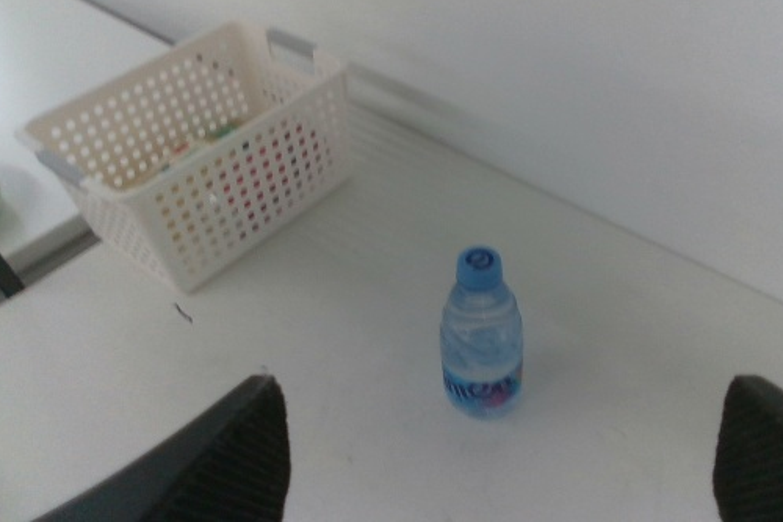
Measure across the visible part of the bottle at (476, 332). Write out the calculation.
Real size ≈ 6.0 cm
Endpoints: (440, 332), (520, 332)
Apparent size = 520 - 440 = 80 px
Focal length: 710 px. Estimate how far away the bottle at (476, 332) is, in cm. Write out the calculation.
Distance = focal length × real size / apparent size = 710 × 6.0 / 80 = 53.2 cm
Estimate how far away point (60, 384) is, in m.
0.613
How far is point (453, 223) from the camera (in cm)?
75.4
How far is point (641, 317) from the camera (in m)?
0.653
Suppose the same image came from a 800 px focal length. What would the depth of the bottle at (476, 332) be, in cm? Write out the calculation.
Distance = focal length × real size / apparent size = 800 × 6.0 / 80 = 60.0 cm
